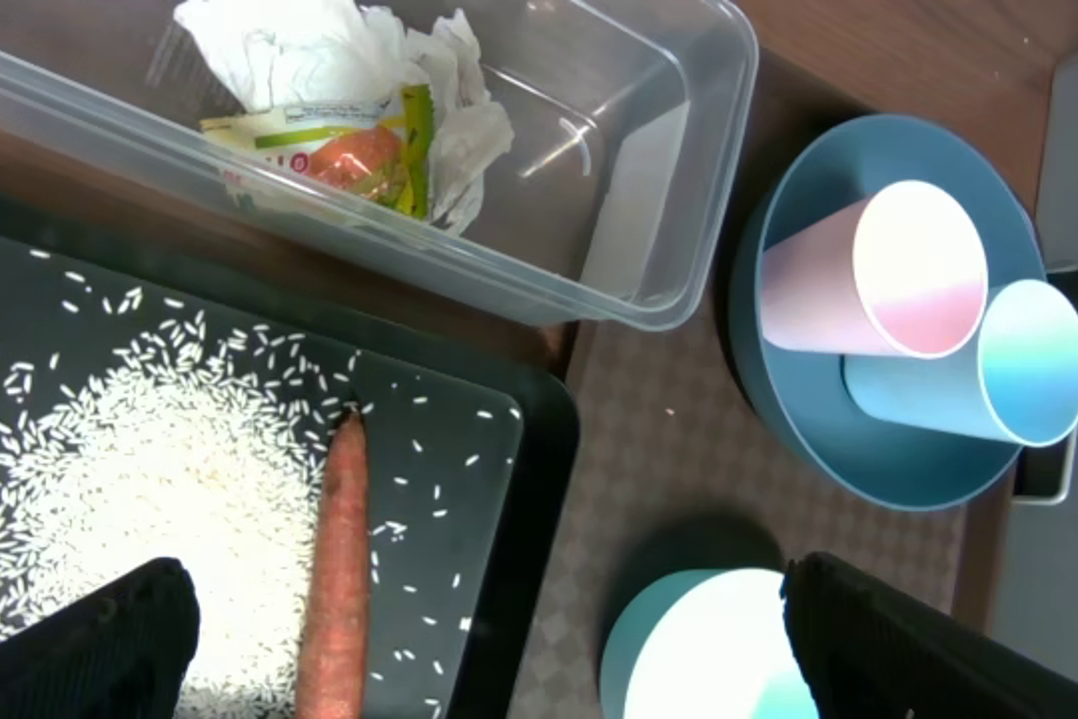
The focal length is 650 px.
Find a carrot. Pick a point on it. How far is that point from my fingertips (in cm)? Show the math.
Where the fingertips would meet: pixel (479, 590), depth ~ 9.5 cm
Carrot: pixel (332, 656), depth ~ 25.0 cm
Ahead = object depth - fingertip depth = 25.0 - 9.5 = 15.5 cm
Right of the fingertips ~ -5.9 cm
Down from the fingertips ~ 8.1 cm
Total distance = sqrt(ahead**2 + right**2 + down**2) = sqrt(15.5**2 + (-5.9)**2 + 8.1**2) = 18.5 cm
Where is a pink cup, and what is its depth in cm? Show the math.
Position in the image: (861, 298)
Edges: (874, 194), (874, 354)
Size in the image = 354 - 194 = 160 px
Real size ~ 6.8 cm
Distance from the camera = focal length * real size / size in the image = 650 * 6.8 / 160 = 27.6 cm
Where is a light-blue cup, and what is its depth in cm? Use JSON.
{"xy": [1003, 392], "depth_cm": 31.5}
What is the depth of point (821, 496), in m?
0.358
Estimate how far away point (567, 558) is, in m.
0.309
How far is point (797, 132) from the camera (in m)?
0.373
